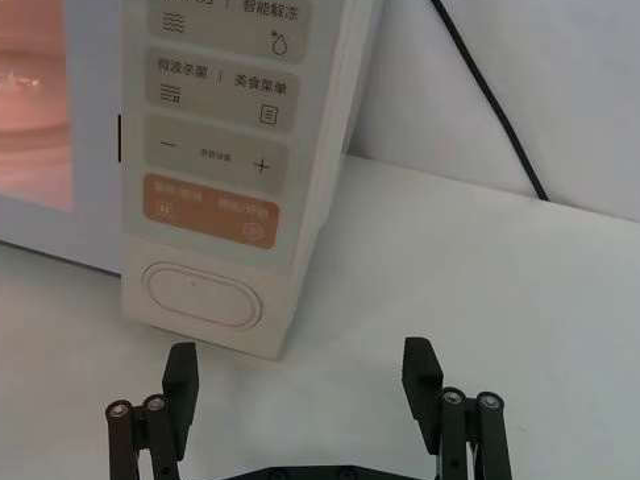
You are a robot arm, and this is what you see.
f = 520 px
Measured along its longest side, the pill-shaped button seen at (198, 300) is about 57 mm.
